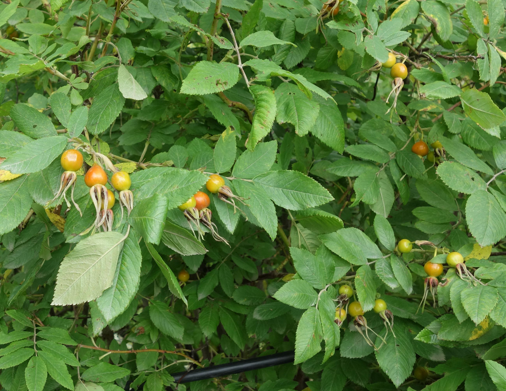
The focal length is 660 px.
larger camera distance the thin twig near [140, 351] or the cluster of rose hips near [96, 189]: the thin twig
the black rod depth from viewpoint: 935 millimeters
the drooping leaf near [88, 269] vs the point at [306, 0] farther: the point at [306, 0]
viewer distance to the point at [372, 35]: 786 millimeters
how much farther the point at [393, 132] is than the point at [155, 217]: 321 millimeters
